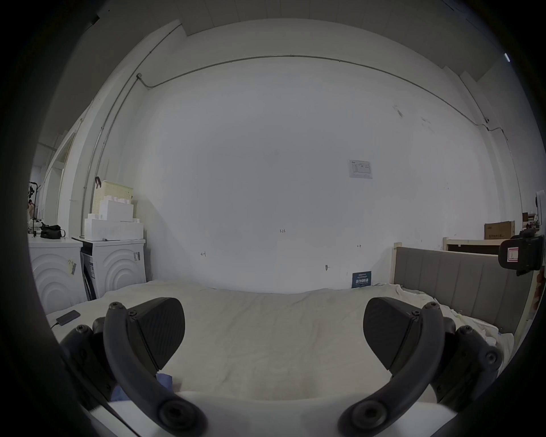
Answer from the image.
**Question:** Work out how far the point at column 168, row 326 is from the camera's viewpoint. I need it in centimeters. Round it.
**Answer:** 6 centimeters

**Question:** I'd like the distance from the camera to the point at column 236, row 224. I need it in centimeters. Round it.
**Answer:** 123 centimeters

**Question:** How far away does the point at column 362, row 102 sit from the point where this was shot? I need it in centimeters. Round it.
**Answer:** 126 centimeters

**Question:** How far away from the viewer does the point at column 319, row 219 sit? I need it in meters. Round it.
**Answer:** 1.19 meters

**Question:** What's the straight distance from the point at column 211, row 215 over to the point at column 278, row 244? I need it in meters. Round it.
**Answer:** 0.59 meters

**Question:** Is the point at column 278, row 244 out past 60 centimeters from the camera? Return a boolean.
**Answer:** true

